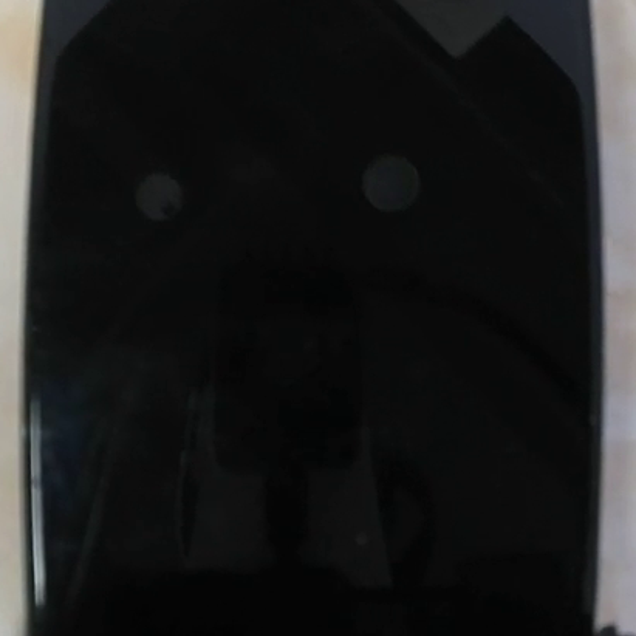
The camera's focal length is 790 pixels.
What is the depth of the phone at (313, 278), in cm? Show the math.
Actual span ≈ 7.0 cm
Edges: (27, 278), (601, 278)
Span in pixels = 601 - 27 = 574 px
Distance = focal length × actual span / span in pixels = 790 × 7.0 / 574 = 9.6 cm
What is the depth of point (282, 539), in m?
0.09
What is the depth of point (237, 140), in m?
0.09
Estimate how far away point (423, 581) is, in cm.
8.9
